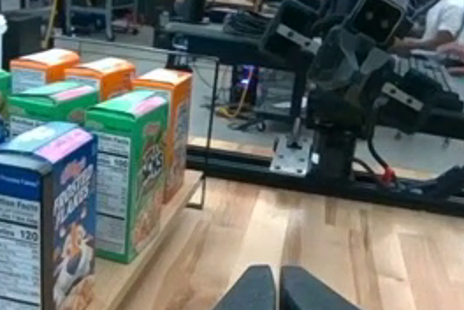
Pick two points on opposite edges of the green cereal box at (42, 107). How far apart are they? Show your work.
Physical size ≈ 7.4 cm
Edge pixels: (9, 114), (97, 98)
Size in the image = √((97 − 9)² + (114 − 98)²) = 89 px
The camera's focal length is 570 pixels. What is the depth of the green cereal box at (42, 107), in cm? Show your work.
Distance from the camera = focal length × physical size ÷ size in the image = 570 × 7.4 ÷ 89 = 47.4 cm
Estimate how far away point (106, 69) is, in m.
0.562
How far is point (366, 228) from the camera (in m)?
0.691
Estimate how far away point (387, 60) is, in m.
0.575
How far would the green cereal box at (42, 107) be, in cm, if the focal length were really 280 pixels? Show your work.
Distance from the camera = focal length × physical size ÷ size in the image = 280 × 7.4 ÷ 89 = 23.3 cm
